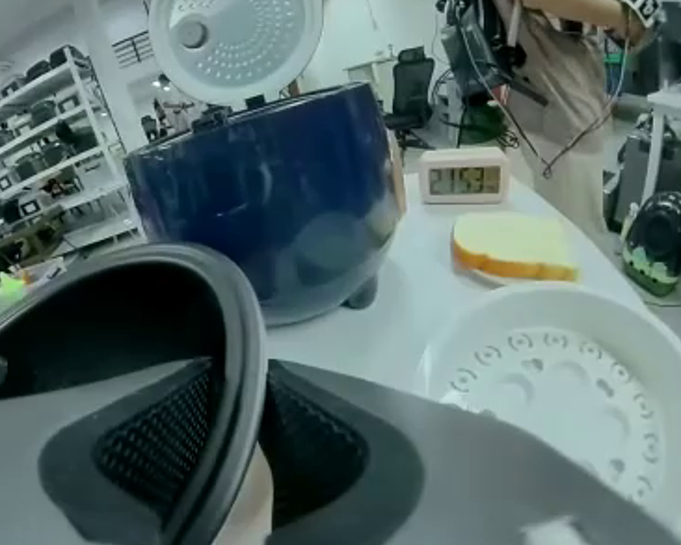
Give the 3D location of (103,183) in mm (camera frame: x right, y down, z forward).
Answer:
(-2191, -806, 1920)

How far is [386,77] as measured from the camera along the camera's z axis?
11.068 feet

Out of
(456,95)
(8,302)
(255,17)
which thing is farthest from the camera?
(456,95)

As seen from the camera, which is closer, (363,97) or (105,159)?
(363,97)

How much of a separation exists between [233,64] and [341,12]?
5.038 m

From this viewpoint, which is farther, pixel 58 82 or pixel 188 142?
pixel 58 82

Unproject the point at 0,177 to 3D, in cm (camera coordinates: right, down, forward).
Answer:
(-342.8, -87.5, 140.1)

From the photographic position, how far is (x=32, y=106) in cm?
132.3

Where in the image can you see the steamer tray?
[570, 398]

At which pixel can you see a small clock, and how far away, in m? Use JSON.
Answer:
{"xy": [464, 177], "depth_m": 0.431}

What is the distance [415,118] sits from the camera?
2.605m

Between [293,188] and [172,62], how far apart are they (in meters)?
0.342

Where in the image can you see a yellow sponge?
[514,250]

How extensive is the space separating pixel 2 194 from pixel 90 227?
1.094 metres

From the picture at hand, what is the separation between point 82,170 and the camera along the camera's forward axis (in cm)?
178.5

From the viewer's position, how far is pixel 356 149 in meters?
0.217

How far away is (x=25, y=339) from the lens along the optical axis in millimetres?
106

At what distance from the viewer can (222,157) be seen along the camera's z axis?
17.1cm

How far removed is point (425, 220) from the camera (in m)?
0.433

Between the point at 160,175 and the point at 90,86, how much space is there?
310.8 cm
